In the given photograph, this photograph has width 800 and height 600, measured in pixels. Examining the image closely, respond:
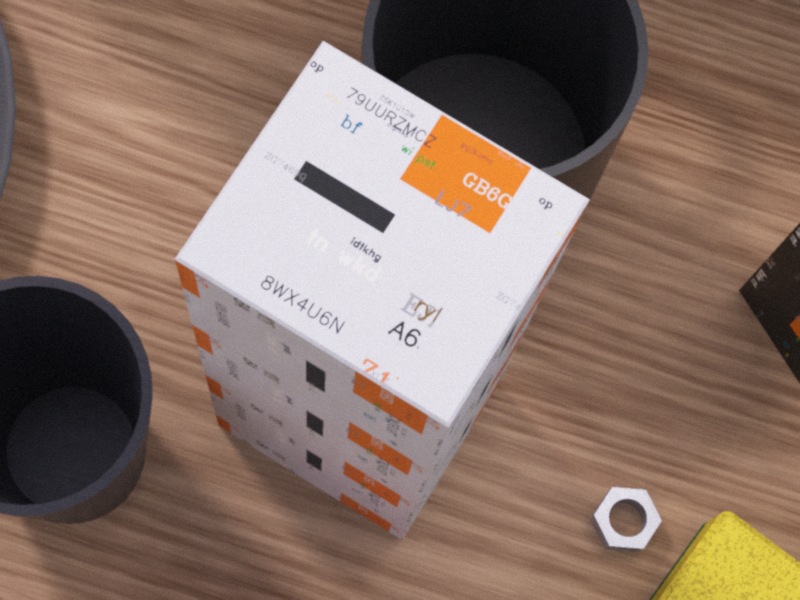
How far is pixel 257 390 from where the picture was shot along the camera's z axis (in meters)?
0.500

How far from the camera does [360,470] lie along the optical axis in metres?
0.522

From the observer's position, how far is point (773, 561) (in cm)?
57.6

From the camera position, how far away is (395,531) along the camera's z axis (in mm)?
591

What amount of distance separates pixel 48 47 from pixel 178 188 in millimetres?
69

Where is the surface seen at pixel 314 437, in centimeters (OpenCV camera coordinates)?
(-2.4, 3.9, 51.6)

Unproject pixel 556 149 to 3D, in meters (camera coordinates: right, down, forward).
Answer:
(0.054, -0.052, 0.632)

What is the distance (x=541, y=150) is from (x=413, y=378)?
0.800ft

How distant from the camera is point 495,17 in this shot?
608 millimetres

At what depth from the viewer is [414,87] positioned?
63.6 centimetres

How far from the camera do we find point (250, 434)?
0.582 m

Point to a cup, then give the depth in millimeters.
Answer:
[69,402], 602 millimeters

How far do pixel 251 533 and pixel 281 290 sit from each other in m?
0.209

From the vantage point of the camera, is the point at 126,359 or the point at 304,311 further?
the point at 126,359

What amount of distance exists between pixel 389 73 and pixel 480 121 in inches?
1.50

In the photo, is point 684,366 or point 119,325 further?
point 684,366

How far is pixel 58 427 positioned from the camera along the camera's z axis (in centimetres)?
60.0

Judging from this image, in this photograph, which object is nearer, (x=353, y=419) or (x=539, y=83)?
(x=353, y=419)
